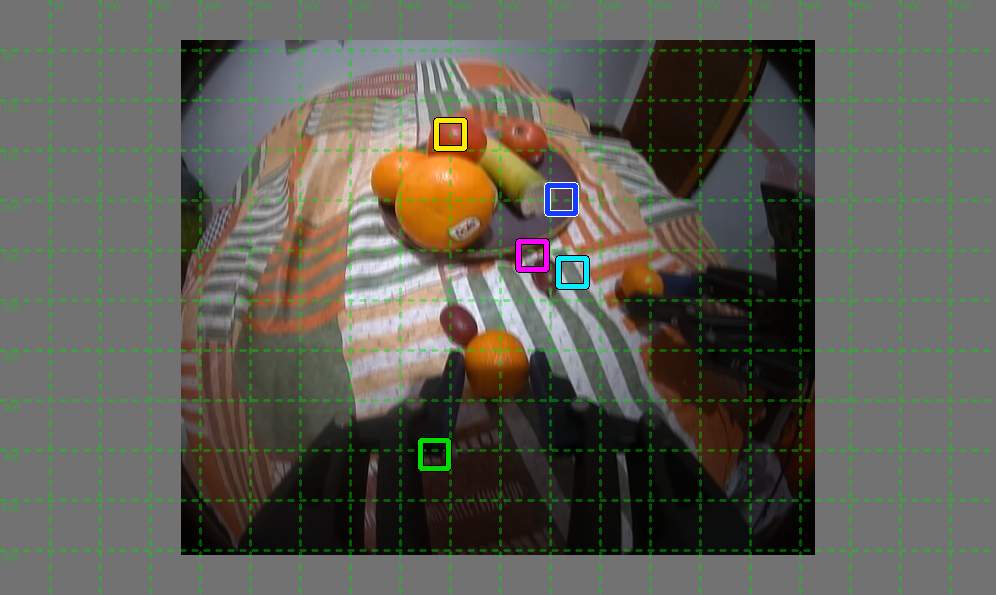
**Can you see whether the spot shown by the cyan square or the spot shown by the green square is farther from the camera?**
The spot shown by the cyan square.

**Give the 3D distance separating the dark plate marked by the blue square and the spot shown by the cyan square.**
Roughly 2.9 inches.

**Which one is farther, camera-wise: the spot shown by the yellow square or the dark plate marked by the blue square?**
The dark plate marked by the blue square.

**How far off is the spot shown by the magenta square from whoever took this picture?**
Roughly 7.4 inches.

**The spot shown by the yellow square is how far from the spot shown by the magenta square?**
Roughly 4.4 inches.

